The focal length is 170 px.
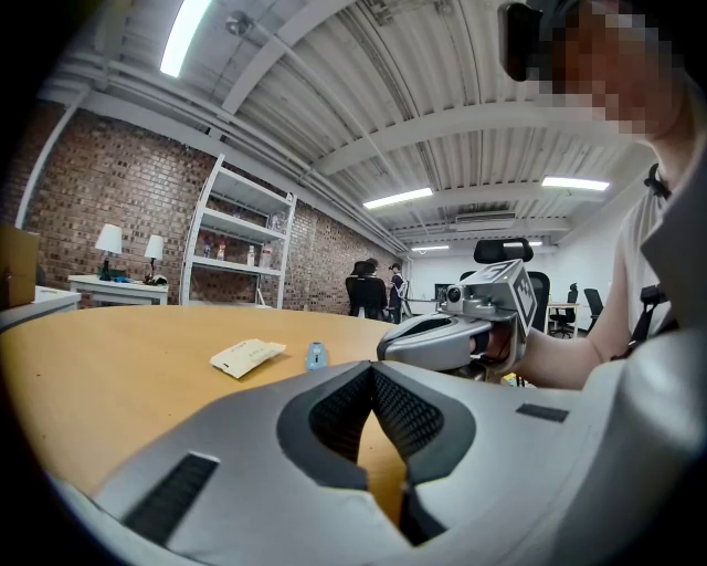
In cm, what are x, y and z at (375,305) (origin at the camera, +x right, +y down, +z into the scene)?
(11.8, 33.7, 199.2)

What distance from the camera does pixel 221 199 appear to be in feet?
4.995

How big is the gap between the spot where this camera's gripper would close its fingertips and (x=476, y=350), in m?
0.103

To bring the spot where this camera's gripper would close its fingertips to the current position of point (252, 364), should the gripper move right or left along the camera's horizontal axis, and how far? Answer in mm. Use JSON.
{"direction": "left", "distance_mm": 151}

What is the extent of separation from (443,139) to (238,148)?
9.132ft

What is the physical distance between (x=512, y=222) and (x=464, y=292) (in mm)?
4621

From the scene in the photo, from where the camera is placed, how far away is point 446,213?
3848mm

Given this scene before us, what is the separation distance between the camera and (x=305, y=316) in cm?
64.7

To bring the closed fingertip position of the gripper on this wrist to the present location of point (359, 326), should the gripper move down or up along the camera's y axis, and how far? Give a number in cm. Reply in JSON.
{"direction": "down", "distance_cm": 11.6}

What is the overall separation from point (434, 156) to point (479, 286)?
9.417ft

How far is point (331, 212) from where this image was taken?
315.8 centimetres

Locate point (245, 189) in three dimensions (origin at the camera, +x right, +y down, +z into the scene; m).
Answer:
(-1.251, -0.924, 1.415)

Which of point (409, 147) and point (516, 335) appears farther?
point (409, 147)

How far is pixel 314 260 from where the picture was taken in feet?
9.310

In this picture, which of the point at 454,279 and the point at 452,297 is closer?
the point at 452,297

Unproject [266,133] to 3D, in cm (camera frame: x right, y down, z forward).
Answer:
(-133.6, -196.3, 164.9)

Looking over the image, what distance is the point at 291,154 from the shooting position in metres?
1.752

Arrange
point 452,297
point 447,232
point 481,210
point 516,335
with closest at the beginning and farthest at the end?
1. point 516,335
2. point 452,297
3. point 481,210
4. point 447,232

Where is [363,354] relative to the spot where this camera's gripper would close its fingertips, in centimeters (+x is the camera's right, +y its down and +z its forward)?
(-1.0, 9.6, 19.8)

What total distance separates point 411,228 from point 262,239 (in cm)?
397.3

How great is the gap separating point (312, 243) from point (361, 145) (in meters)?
1.721

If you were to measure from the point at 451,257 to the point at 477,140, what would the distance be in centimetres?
325.1

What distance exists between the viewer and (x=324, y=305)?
301.2cm

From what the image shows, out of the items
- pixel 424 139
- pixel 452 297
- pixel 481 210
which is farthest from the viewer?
pixel 481 210

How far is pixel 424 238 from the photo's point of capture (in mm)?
4675

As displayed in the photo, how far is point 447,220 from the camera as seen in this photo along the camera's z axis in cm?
405.7

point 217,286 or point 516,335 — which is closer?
point 516,335
